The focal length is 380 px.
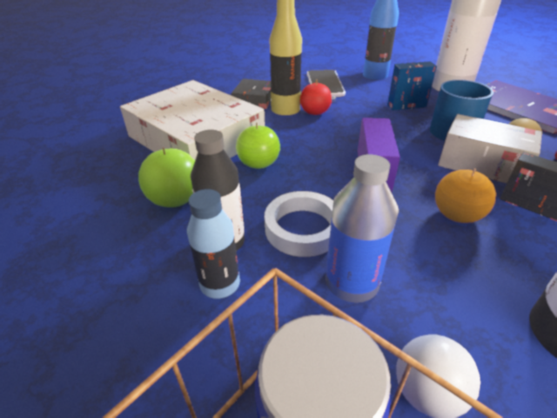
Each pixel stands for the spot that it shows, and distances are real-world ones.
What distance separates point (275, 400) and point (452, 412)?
17.7 cm

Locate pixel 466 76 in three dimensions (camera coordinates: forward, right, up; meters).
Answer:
(0.804, 0.399, 0.283)

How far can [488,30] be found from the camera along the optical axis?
0.752 meters

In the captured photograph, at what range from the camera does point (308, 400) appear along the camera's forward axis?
7.51 inches

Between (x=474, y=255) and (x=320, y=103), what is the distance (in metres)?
0.401

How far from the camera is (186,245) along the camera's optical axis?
0.484 m

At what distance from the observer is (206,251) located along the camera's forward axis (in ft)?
1.218

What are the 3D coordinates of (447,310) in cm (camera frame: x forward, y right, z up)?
(40.3, 18.1, -10.8)

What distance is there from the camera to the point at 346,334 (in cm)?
21.9

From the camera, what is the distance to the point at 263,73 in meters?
0.940

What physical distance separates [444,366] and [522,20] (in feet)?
4.712

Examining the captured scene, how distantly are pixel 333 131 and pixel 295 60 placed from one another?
0.149m

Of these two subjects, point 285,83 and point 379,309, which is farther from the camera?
point 285,83

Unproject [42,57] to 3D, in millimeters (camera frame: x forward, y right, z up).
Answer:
(1063, -665, 428)

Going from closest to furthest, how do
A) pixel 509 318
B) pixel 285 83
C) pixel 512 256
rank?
pixel 509 318 → pixel 512 256 → pixel 285 83

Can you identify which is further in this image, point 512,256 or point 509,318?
point 512,256

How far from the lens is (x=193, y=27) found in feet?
4.189

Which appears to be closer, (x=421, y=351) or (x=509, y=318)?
(x=421, y=351)

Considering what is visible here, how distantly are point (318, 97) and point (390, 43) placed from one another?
272 millimetres

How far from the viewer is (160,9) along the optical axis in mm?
1489

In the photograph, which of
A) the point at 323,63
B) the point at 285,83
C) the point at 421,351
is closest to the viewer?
the point at 421,351

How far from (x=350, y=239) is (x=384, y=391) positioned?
17.6 cm

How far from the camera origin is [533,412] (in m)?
0.323
